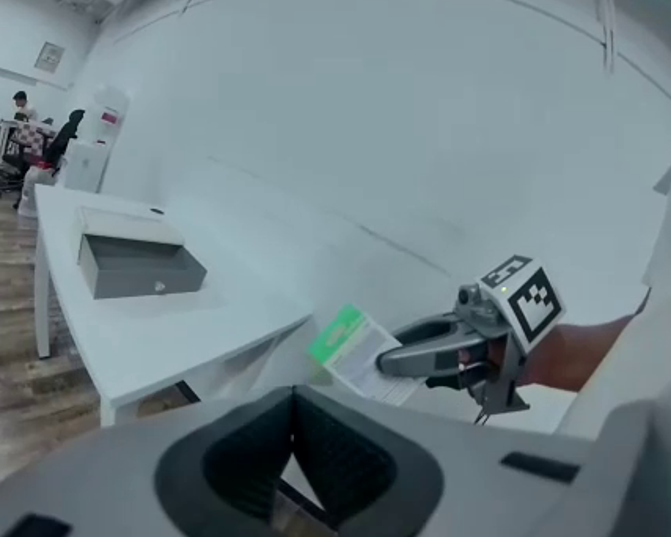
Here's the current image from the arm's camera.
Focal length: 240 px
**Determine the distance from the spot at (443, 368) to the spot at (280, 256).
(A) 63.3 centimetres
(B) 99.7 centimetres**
(A) 63.3 centimetres

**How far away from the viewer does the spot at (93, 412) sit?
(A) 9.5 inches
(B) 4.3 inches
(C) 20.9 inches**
(C) 20.9 inches

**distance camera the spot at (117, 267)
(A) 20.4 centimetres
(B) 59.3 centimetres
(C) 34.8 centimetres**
(C) 34.8 centimetres

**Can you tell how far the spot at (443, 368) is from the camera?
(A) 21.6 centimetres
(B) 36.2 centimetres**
(A) 21.6 centimetres

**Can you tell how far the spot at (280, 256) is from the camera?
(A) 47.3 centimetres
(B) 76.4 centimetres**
(B) 76.4 centimetres

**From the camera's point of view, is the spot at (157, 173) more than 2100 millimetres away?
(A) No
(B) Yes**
(A) No

